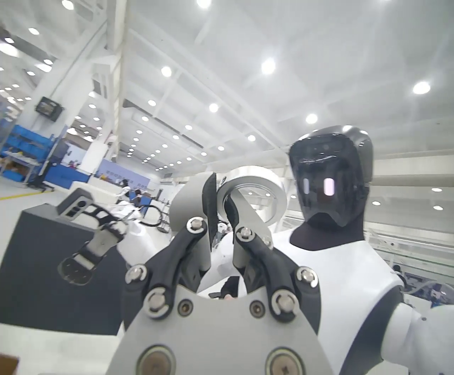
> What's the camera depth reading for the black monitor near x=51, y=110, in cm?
432.8 centimetres or so.
